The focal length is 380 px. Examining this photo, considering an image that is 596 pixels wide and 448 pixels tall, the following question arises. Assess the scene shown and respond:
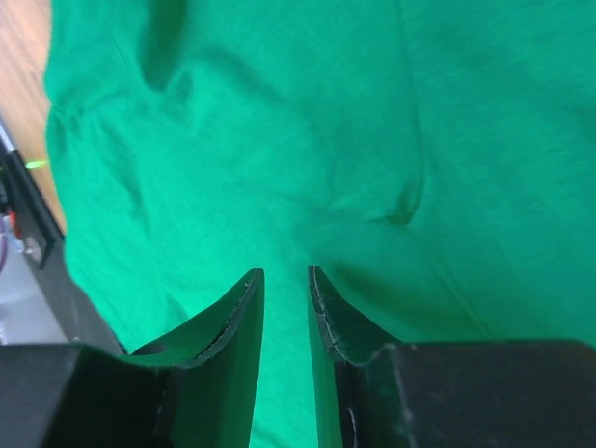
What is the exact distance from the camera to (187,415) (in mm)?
57

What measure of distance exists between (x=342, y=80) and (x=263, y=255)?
0.290ft

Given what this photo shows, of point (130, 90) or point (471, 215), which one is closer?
point (471, 215)

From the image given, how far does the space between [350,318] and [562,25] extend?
0.282ft

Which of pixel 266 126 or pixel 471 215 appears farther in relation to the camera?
pixel 266 126

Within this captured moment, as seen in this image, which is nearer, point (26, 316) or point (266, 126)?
point (266, 126)

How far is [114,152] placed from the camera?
0.241 metres

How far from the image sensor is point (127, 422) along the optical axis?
0.044 m

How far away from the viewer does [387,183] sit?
0.131 metres

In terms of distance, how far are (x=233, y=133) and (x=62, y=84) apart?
0.500 ft

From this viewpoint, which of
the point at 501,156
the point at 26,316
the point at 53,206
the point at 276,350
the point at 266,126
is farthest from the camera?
the point at 26,316

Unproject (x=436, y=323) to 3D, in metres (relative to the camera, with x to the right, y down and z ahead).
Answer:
(0.049, 0.035, 0.134)

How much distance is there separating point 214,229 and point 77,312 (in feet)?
0.928

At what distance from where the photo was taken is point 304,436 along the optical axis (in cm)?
20.4

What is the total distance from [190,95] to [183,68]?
13 mm

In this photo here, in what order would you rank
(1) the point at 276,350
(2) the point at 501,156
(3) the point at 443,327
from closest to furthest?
(2) the point at 501,156 < (3) the point at 443,327 < (1) the point at 276,350

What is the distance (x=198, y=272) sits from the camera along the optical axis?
0.223m

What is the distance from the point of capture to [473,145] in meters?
0.110

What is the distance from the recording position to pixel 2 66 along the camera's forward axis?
13.27 inches

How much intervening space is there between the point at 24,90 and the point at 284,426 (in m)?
0.336

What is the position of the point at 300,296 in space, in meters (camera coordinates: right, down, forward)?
(0.001, 0.033, 0.174)

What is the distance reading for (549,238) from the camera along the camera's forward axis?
4.10 inches

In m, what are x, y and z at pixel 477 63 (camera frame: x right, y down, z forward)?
(0.049, -0.044, 0.103)
